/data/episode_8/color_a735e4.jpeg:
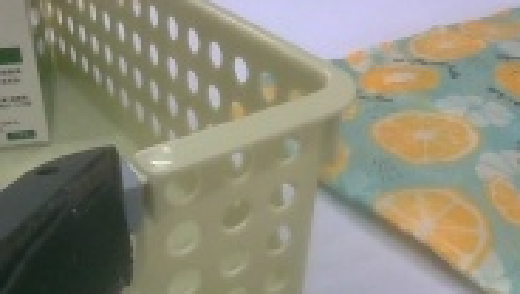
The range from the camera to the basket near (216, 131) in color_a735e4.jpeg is 0.137m.
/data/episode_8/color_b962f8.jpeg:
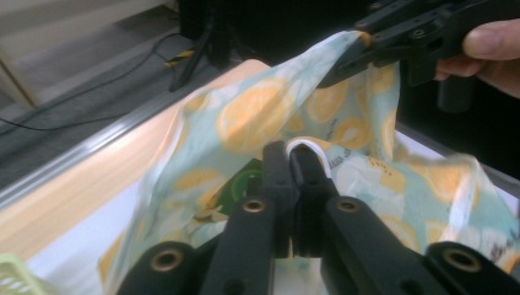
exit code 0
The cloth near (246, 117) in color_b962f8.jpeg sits 0.151m from the camera.
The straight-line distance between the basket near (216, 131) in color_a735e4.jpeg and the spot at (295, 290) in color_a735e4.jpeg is 0.078m.
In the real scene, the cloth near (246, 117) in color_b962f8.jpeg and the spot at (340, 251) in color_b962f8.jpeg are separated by 0.103m, point to point.
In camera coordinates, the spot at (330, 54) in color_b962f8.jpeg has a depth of 0.166m.
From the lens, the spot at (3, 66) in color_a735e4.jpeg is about 0.265m away.
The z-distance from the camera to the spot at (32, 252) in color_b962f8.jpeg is 0.331m.
